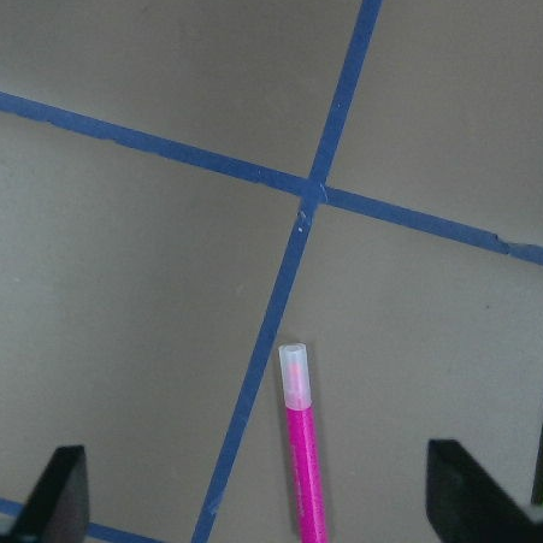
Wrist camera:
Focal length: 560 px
1. Follow the gripper's pointing line: does it get within 0.9 inches of the pink pen seen at x=294, y=361?
No.
2. Please estimate how far the pink pen seen at x=294, y=361 lies ahead of the gripper tips along its pointing axis. Round it.
Roughly 6 inches ahead of the tips.
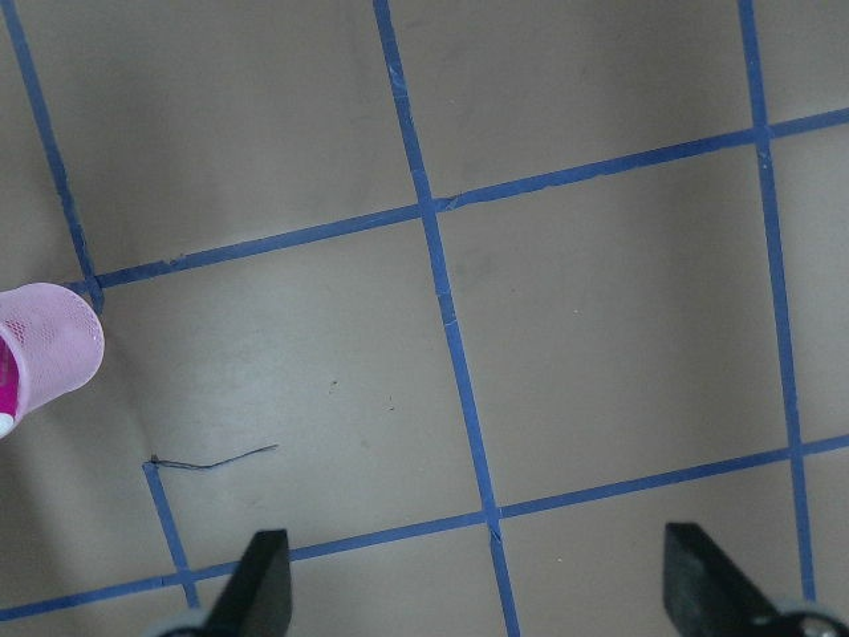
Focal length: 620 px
3. Please estimate how far the pink cup seen at x=51, y=332 lies ahead of the gripper tips along its pointing axis. Round it.
Roughly 9 inches ahead of the tips.
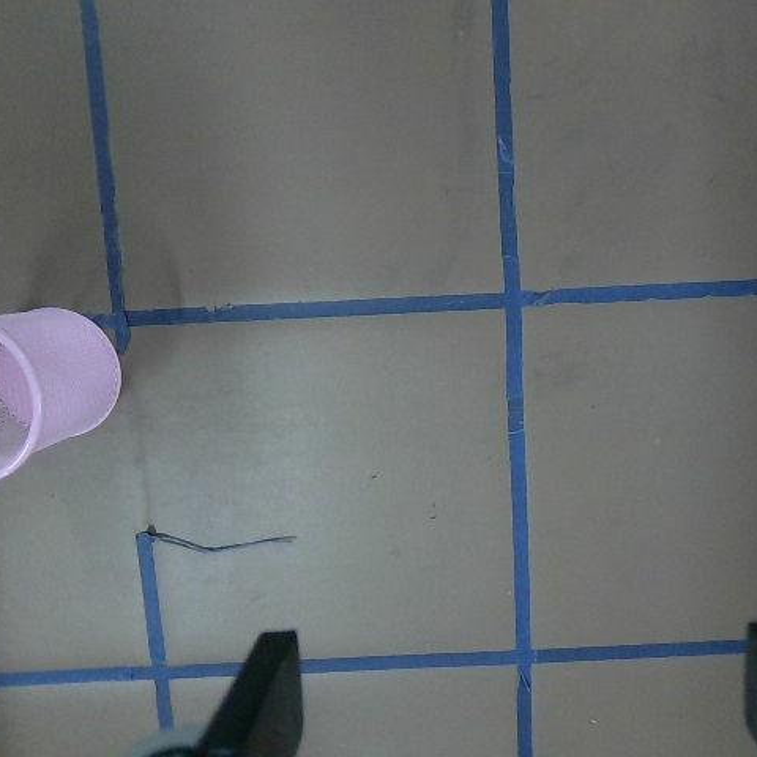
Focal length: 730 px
4. Please estimate how far the pink cup seen at x=38, y=371 lies ahead of the gripper tips along its pointing axis. Round it.
Roughly 8 inches ahead of the tips.
